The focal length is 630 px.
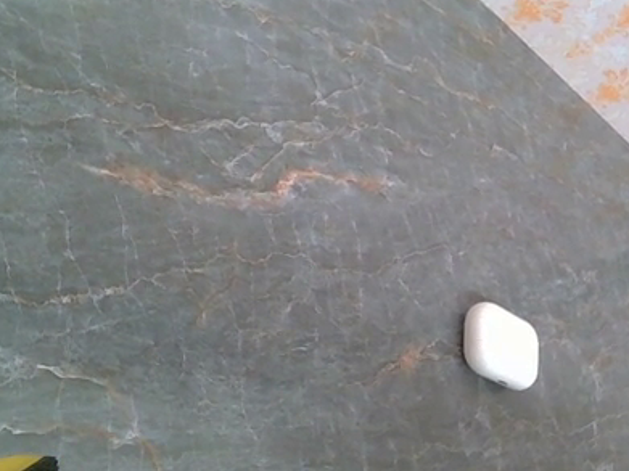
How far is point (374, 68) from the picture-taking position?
400 millimetres

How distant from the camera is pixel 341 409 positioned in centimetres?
29.4

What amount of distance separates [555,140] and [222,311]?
39.4 centimetres

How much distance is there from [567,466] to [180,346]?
0.284m

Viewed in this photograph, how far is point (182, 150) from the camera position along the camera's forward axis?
0.935 ft

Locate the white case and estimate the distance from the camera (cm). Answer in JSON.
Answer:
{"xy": [501, 344], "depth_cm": 35.9}

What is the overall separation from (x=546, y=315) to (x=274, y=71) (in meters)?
0.258

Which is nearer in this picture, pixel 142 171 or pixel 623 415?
pixel 142 171

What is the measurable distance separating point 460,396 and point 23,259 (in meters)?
0.238

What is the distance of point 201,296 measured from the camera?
26.7 centimetres

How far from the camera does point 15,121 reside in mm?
241

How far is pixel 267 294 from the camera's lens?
0.948 ft

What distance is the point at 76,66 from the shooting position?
0.869 ft

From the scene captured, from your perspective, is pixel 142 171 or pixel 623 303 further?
pixel 623 303

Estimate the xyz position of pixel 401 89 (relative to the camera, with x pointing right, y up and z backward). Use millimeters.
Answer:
(57, 96, -414)

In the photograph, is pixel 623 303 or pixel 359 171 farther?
pixel 623 303

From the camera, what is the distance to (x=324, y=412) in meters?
0.287

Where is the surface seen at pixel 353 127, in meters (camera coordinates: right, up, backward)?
(0.023, 0.062, -0.367)
